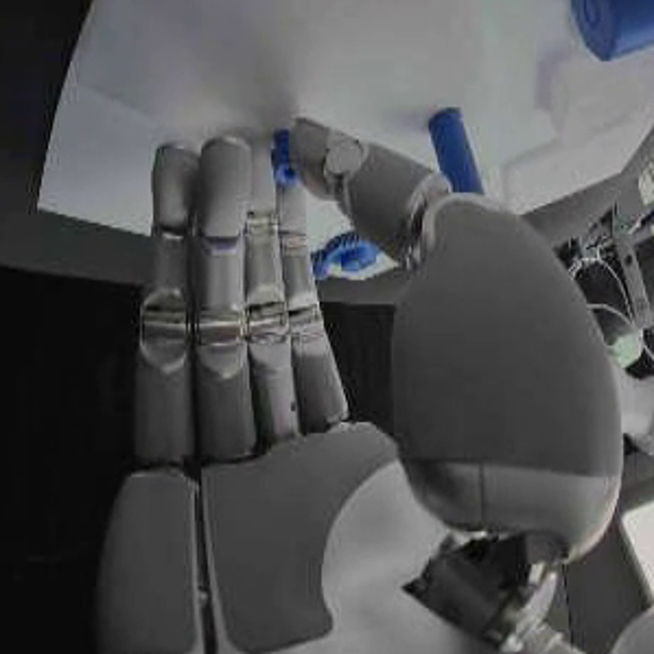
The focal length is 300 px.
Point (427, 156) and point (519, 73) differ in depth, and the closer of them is point (519, 73).
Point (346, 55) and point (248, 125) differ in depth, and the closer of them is point (346, 55).
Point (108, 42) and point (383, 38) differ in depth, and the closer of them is point (108, 42).
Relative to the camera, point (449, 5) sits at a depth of 68 mm.
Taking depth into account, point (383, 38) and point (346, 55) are 15 mm apart.
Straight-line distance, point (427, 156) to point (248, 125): 104 mm.
